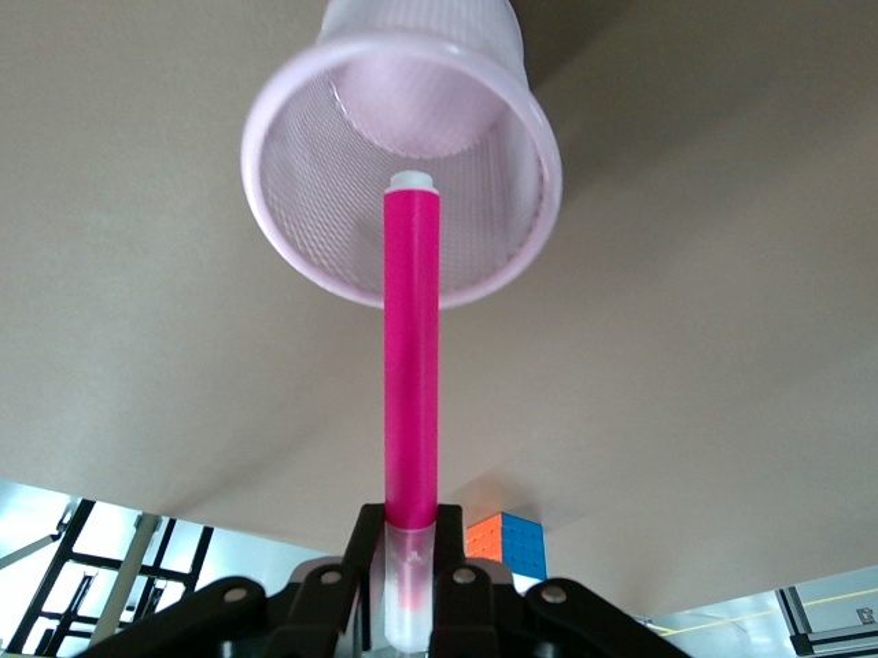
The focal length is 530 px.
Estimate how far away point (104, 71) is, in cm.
21.4
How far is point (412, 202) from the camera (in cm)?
13.3
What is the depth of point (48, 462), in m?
0.48
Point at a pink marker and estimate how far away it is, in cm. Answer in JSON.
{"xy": [409, 199], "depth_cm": 13.3}
